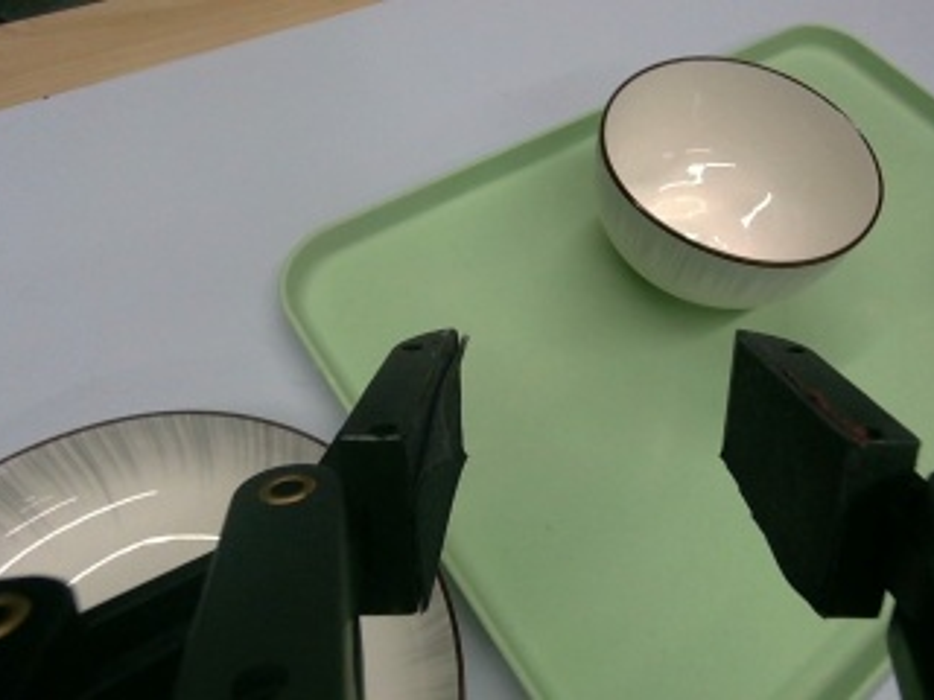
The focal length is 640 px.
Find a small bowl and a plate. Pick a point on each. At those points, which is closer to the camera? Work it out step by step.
Small bowl: at (736, 164), depth ≈ 29.8 cm
Plate: at (94, 511), depth ≈ 21.1 cm
Comparison: 21.1 < 29.8
Closer: plate
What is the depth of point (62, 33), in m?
0.350
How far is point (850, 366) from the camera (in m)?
0.288
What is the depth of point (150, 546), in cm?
21.3
